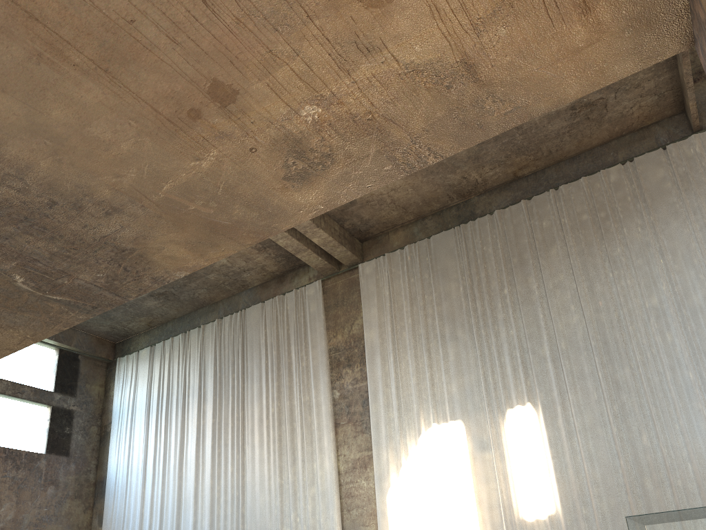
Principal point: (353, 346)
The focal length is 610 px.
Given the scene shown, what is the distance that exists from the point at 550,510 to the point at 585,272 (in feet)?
14.5

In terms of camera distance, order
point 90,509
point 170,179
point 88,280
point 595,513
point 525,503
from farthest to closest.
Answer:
point 90,509 → point 525,503 → point 595,513 → point 88,280 → point 170,179

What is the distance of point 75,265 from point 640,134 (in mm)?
10993

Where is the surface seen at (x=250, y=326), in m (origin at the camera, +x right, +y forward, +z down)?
(-2.67, 15.80, -0.55)

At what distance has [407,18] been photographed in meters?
2.96

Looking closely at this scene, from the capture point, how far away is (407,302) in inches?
524

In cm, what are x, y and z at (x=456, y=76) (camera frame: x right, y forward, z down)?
(56, 331, -147)

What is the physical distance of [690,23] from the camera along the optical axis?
3.09 m

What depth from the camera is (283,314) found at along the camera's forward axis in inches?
601

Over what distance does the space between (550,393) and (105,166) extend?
29.9 ft

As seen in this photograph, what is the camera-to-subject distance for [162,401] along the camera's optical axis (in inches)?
661

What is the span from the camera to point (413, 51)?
314 centimetres

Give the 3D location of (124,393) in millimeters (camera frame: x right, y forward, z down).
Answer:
(-6738, 17863, 1375)

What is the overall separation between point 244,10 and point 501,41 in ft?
4.28

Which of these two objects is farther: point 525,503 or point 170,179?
point 525,503

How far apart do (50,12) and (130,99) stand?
1.87 ft

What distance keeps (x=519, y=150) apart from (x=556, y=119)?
3.15ft

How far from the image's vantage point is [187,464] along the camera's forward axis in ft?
51.0

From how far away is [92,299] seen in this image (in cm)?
529

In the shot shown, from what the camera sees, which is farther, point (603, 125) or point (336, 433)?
point (336, 433)

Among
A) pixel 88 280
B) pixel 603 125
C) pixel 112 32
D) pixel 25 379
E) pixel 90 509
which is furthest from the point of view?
pixel 25 379

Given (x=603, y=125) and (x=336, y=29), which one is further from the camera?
(x=603, y=125)

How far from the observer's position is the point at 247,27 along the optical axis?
9.65ft
